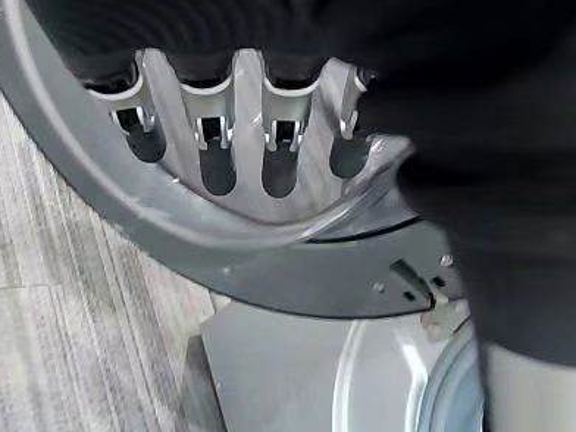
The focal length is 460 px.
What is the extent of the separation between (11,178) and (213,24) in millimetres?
557

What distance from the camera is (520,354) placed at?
0.084 meters

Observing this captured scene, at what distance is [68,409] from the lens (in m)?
0.449

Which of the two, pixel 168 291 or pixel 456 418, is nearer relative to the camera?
pixel 456 418

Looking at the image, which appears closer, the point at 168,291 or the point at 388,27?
the point at 388,27

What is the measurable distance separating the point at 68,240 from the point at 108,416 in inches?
8.36

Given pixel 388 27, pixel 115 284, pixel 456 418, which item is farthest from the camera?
pixel 115 284

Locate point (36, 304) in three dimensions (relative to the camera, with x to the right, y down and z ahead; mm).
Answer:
(-276, 97, 481)

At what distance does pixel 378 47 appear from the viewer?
7.0 centimetres

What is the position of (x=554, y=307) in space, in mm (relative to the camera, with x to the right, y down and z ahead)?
(43, 15, 77)

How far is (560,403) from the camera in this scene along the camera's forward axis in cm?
8.4

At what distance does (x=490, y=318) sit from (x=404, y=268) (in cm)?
16.7

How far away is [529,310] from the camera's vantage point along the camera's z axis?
0.080 meters

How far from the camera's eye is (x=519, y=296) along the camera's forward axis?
79 millimetres

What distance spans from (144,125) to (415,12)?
10.6 centimetres

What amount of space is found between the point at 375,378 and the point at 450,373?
0.064 m

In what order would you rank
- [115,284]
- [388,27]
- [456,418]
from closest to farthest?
1. [388,27]
2. [456,418]
3. [115,284]

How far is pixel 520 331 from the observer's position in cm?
8.2

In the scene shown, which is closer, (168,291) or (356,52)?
(356,52)

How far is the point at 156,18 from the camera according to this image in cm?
7.6

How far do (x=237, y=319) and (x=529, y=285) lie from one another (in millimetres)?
501

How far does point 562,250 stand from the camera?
7.2 cm

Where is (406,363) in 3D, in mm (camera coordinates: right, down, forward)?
(104, 131, 404)
